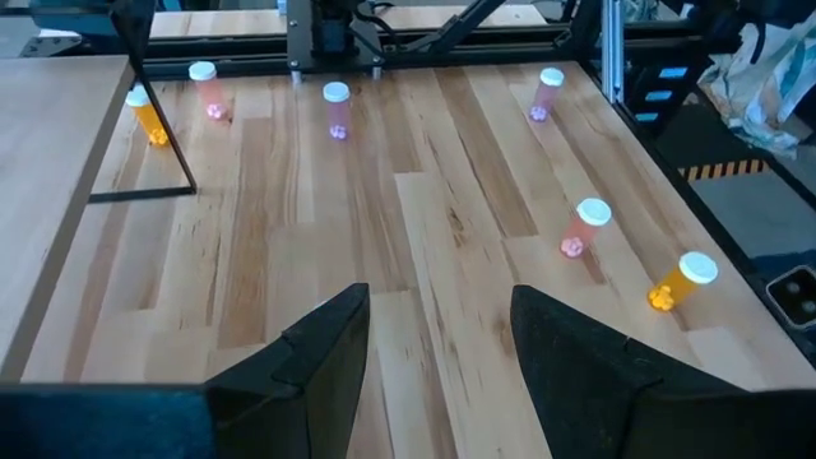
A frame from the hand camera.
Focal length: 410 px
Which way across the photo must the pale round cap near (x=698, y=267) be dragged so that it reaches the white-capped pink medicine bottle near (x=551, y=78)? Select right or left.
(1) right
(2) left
(2)
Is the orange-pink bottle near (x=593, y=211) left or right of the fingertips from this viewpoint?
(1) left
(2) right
(2)
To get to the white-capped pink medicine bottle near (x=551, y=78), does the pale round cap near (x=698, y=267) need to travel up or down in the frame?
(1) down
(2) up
(2)
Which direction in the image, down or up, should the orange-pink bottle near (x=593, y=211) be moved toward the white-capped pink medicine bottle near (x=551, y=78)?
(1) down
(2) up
(2)
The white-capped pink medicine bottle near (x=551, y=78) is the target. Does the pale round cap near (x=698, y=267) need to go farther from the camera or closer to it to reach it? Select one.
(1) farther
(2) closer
(1)
